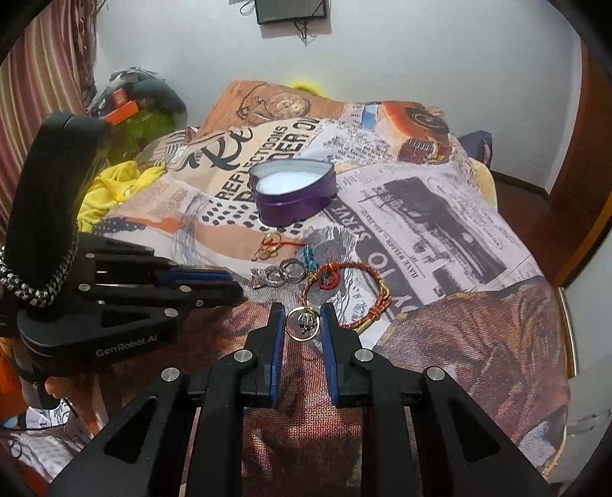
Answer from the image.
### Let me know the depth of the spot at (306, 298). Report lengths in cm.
about 17.1 cm

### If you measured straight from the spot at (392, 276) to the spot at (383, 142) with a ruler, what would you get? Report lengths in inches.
about 12.5 in

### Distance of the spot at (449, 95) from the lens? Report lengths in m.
about 0.980 m

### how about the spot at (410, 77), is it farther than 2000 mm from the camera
no

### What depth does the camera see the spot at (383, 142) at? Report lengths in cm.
about 37.9 cm

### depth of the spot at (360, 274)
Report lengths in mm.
about 177 mm

